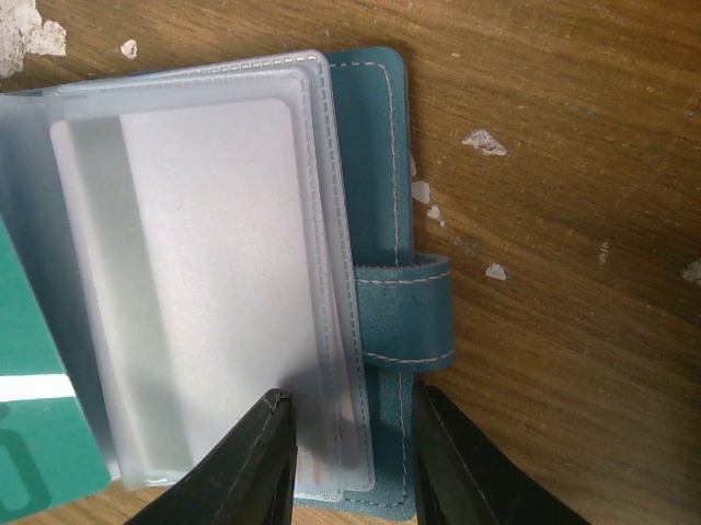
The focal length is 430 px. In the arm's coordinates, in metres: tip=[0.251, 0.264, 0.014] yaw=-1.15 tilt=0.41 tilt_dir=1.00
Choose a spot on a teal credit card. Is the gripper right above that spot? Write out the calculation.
Teal credit card: at (52, 464)
Where the gripper would land: (354, 411)
Offset right in the picture ≈ -0.067 m
Offset up in the picture ≈ -0.013 m
Picture right, in the arm's axes = (cos(yaw), sin(yaw)) = (cos(-1.15), sin(-1.15)) = (0.408, -0.913)
Picture up, in the arm's axes = (-sin(yaw), cos(yaw)) = (0.913, 0.408)
Move = offset right × picture right + offset up × picture up = -0.067 × (0.408, -0.913) + (-0.013) × (0.913, 0.408) = (-0.039, 0.056) m
Target = tip + move = (0.251, 0.264) + (-0.039, 0.056) = (0.212, 0.320) m
Length of the move = √((-0.039)² + 0.056²) = 0.068 m
Lined up (within 0.02 m)? 0.068 ≥ 0.02, so no
